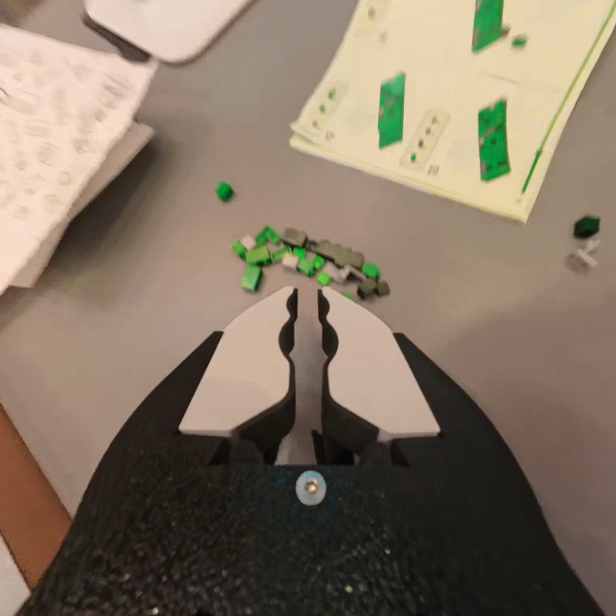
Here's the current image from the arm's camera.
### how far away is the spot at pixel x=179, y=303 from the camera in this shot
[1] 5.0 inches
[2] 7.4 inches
2

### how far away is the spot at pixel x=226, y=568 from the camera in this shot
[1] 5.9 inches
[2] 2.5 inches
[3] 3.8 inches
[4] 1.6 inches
4

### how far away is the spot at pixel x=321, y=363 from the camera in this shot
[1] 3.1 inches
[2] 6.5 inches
2

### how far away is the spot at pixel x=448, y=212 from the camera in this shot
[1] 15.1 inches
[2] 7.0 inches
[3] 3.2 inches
2

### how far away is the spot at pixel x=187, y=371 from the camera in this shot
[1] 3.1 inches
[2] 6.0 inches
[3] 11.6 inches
1

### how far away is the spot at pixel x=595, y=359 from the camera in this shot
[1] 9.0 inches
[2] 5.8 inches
2

